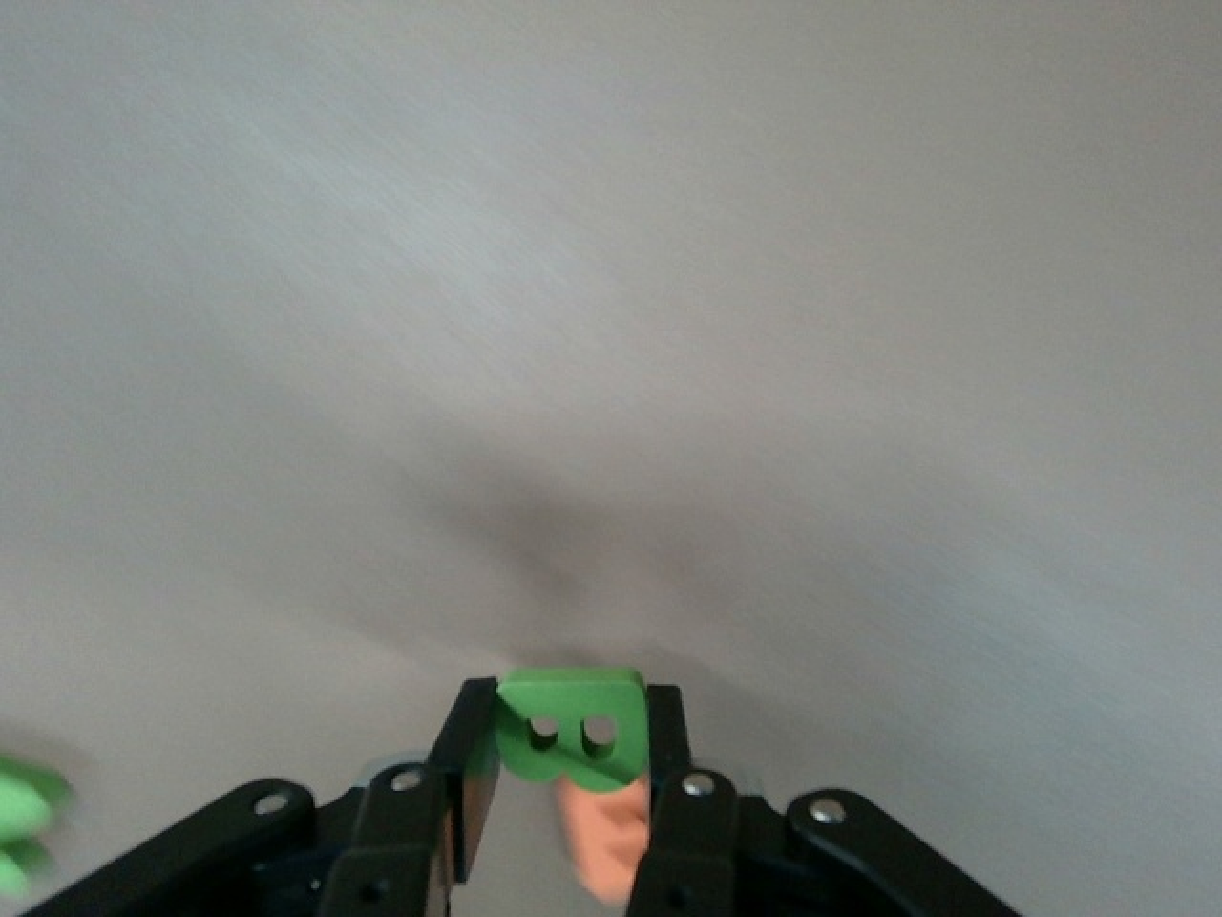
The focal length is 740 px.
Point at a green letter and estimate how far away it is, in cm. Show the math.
Location: (568, 726)
Endpoints: (571, 669), (571, 780)
Span in the image = 780 - 669 = 111 px
Real span ≈ 2.2 cm
Distance = focal length × real span / span in the image = 740 × 2.2 / 111 = 14.7 cm
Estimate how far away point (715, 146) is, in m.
0.175
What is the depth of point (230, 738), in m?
0.191
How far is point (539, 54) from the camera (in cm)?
17.3
